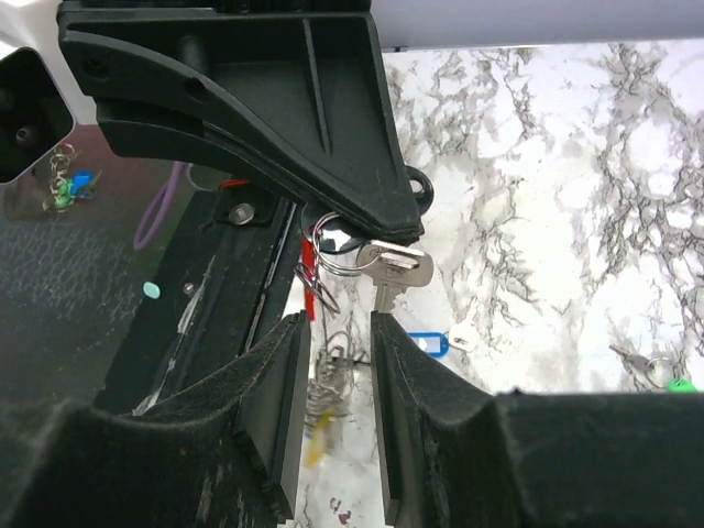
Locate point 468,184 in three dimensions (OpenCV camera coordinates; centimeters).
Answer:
(12.1, -8.9, 46.3)

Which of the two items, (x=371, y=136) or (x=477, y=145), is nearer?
(x=371, y=136)

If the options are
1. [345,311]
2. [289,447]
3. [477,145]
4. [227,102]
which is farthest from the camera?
[477,145]

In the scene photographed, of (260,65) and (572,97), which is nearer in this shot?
(260,65)

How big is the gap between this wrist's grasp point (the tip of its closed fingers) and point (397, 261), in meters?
0.032

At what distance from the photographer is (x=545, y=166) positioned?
45.9 cm

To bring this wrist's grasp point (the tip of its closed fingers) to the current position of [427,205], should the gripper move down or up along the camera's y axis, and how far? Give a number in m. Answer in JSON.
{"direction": "up", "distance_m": 0.041}

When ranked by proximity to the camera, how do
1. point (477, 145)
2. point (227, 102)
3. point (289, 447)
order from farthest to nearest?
point (477, 145) > point (227, 102) > point (289, 447)

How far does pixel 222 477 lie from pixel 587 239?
42.2 centimetres

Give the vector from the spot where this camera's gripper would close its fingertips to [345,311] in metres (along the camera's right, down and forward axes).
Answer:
(-0.003, 0.022, 0.254)

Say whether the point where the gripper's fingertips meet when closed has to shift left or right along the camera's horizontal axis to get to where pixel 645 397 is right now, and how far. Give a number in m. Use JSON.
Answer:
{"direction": "right", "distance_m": 0.028}

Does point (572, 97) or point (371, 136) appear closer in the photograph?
point (371, 136)

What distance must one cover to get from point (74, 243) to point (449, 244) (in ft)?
1.436

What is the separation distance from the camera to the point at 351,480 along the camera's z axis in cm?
32.4

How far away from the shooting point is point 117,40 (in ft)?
0.420

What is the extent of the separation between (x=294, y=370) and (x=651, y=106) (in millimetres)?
549

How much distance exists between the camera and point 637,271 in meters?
0.377

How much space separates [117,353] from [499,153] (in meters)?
0.452

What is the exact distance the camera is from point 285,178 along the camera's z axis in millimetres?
147

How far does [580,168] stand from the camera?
0.450 metres

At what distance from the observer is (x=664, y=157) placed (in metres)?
0.440

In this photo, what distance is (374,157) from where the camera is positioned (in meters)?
0.140

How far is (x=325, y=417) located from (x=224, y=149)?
0.261 meters

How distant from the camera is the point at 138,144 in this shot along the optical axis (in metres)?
0.162

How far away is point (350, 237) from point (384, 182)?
2.1 centimetres

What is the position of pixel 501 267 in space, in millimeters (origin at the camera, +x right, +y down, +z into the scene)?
(136, 1, 402)

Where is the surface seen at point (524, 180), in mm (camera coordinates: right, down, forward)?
(178, -91, 454)
